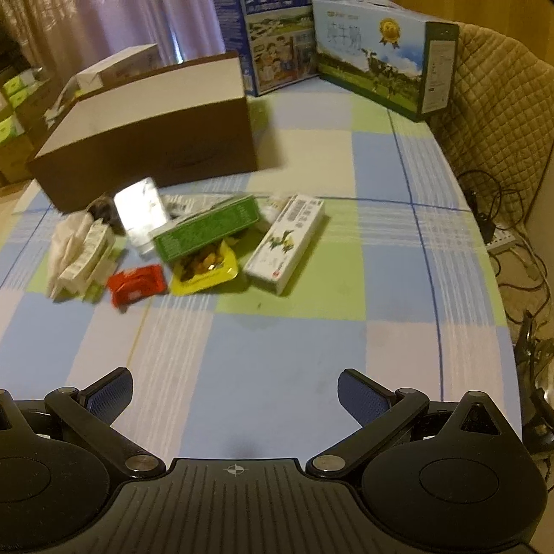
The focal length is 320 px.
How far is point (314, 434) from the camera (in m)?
0.235
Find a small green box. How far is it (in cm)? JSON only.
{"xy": [184, 235], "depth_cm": 31.0}
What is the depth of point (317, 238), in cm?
34.7
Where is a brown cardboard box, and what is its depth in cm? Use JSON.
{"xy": [175, 124], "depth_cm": 35.6}
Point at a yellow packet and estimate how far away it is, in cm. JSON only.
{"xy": [210, 266], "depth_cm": 32.4}
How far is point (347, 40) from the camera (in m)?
0.442
